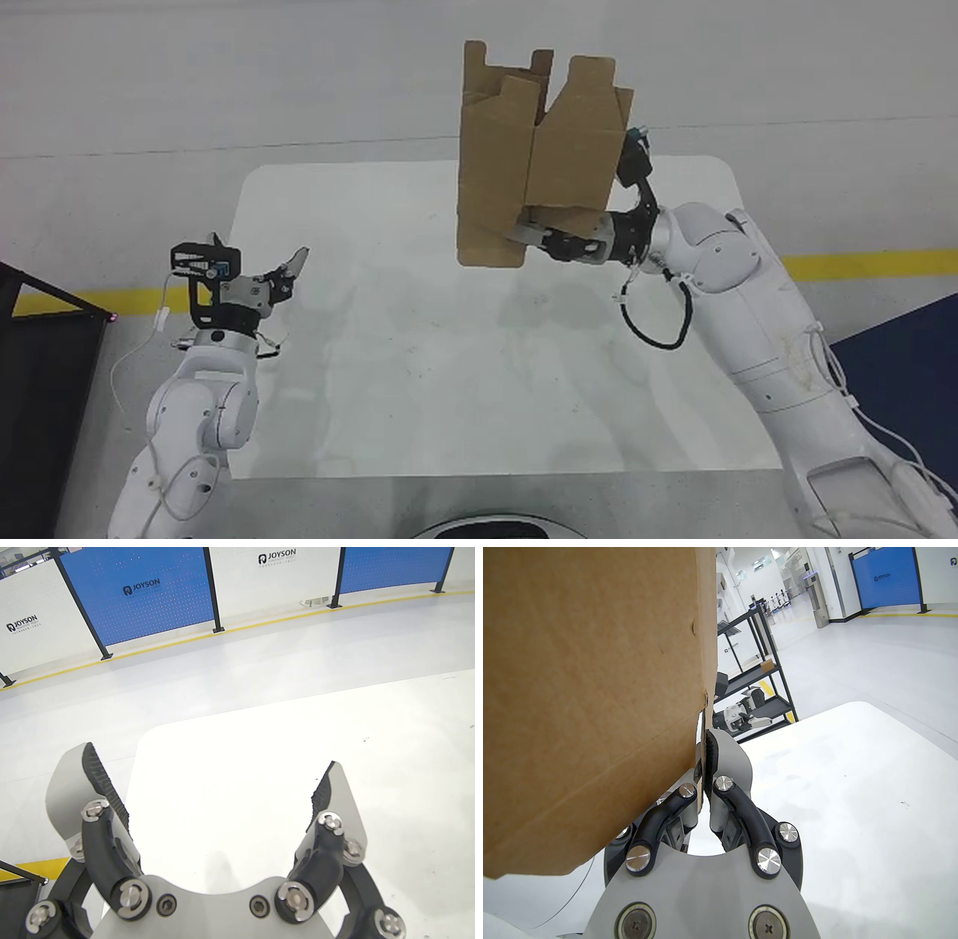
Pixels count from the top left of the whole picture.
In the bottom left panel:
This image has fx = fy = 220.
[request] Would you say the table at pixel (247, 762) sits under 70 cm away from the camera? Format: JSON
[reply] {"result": true}
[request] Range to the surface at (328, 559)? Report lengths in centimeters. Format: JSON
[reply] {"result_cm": 233.8}
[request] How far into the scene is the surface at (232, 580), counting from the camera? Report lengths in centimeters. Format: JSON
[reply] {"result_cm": 223.7}
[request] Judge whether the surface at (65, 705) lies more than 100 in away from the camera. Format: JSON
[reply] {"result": false}
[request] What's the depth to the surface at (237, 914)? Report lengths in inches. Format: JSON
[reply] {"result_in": 2.2}
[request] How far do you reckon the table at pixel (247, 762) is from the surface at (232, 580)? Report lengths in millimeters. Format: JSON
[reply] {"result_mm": 2519}
